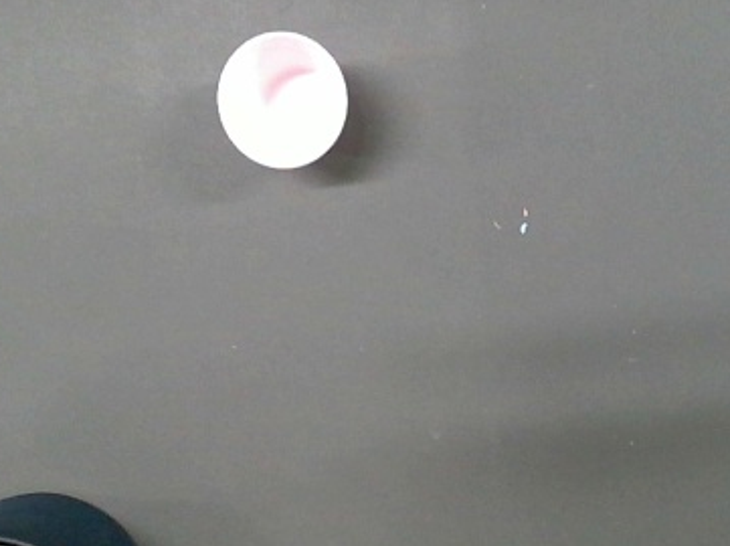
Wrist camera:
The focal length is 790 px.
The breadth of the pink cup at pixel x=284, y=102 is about 8 cm.
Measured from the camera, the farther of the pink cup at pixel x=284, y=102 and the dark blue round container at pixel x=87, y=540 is the dark blue round container.
